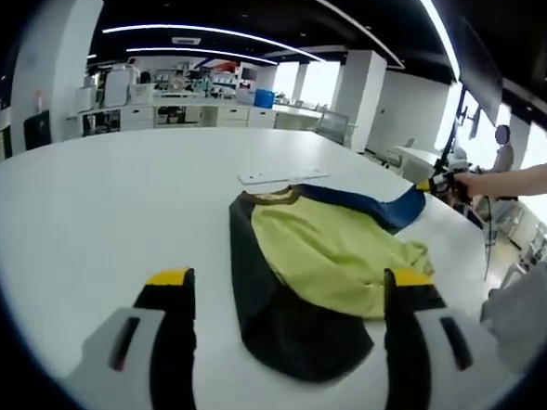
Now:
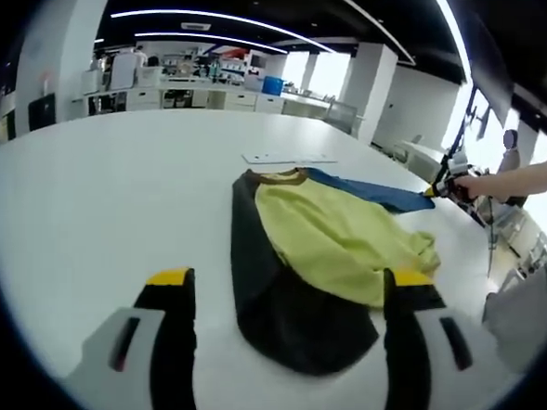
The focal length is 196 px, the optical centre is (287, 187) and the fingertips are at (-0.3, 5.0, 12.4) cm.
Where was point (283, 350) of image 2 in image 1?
[283, 360]
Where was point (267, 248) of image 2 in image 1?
[265, 268]
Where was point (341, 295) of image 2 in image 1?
[335, 309]
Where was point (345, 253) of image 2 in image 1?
[338, 269]
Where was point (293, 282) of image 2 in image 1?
[290, 299]
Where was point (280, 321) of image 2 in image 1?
[279, 334]
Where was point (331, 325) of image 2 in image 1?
[327, 336]
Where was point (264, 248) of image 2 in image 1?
[261, 267]
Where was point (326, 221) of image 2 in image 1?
[319, 238]
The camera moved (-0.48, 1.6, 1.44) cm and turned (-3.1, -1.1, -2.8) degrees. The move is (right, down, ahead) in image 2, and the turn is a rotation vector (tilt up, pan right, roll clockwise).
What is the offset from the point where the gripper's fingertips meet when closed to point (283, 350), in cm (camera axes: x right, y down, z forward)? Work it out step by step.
Match in image 1: (283, 360)
Lens distortion: too large to triangulate
Depth ≈ 12.4 cm
Right of the camera ≈ -0.4 cm
Down from the camera ≈ 14.0 cm
From the fingertips = (right, down, depth) - fingertips = (-0.4, 14.0, 12.4) - (-0.3, 5.0, 12.4) = (-0.1, 9.0, 0.0) cm
Between the fingers? no
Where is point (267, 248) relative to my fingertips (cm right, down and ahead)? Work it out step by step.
Match in image 1: (265, 268)
Lens distortion: small
Without the rotation = (265, 268) rotated by (3.1, 1.1, 2.8) degrees = (266, 255)
Parallax in y = 255 - 248 = 7 px, too small to triangulate
Depth ≈ 21.8 cm
Right of the camera ≈ -2.3 cm
Down from the camera ≈ 7.0 cm
From the fingertips = (right, down, depth) - fingertips = (-2.3, 7.0, 21.8) - (-0.3, 5.0, 12.4) = (-2.0, 2.0, 9.4) cm
Between the fingers? no
